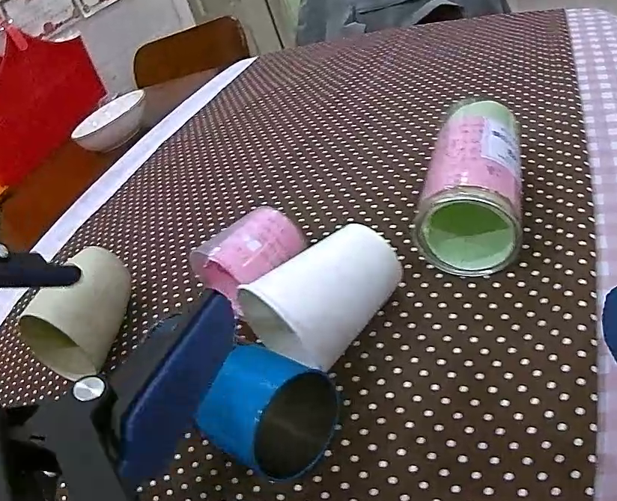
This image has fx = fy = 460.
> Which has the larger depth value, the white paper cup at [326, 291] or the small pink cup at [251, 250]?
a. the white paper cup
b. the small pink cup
b.
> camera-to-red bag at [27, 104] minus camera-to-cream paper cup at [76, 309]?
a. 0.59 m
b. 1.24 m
a.
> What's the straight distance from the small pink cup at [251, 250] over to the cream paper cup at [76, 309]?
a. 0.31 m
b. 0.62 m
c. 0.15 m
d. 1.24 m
c.
